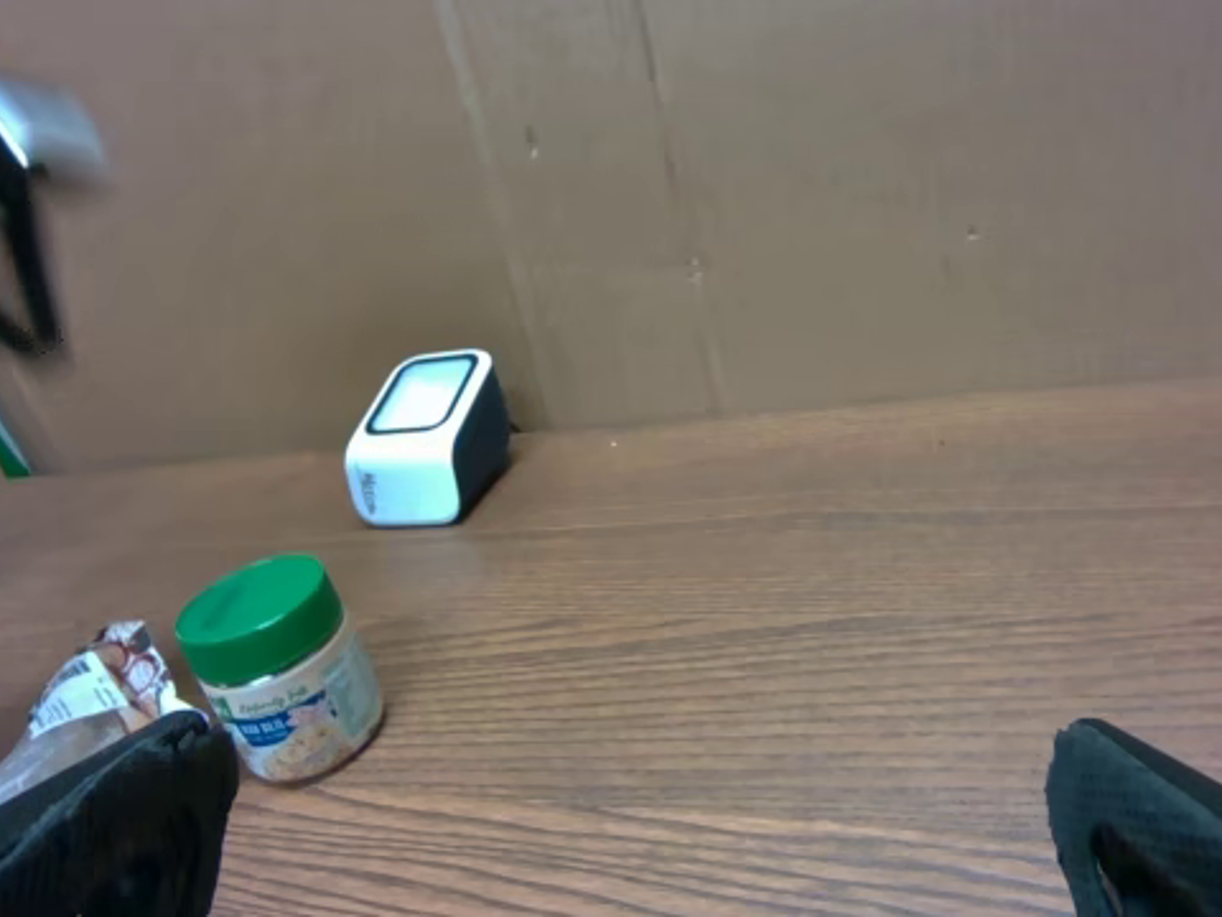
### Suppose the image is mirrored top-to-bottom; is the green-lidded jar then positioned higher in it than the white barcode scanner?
Yes.

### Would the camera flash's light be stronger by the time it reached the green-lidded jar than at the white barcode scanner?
Yes.

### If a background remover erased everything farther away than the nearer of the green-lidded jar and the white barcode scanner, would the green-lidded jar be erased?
No.

